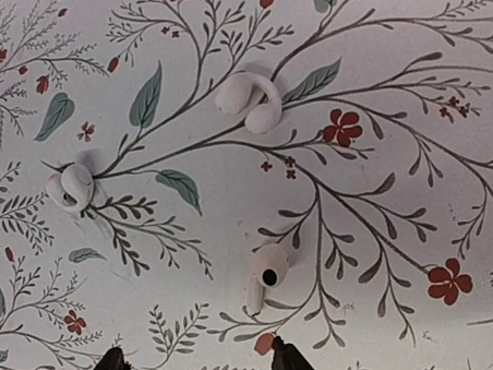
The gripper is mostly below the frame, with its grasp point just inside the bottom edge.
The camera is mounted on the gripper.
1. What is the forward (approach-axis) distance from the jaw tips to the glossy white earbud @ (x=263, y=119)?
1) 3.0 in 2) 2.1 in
1
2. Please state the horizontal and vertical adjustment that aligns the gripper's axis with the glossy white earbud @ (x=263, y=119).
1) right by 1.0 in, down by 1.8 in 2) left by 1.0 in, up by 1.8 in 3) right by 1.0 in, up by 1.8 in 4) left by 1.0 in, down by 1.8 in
3
